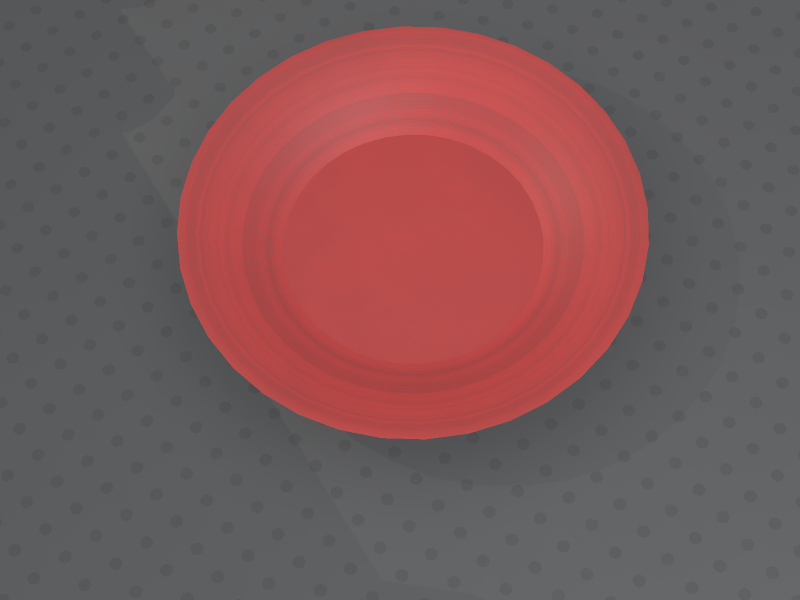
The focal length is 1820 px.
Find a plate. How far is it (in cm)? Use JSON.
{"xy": [413, 232], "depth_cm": 71.3}
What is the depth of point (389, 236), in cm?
71.3
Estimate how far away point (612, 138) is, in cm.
70.8
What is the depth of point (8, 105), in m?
0.748
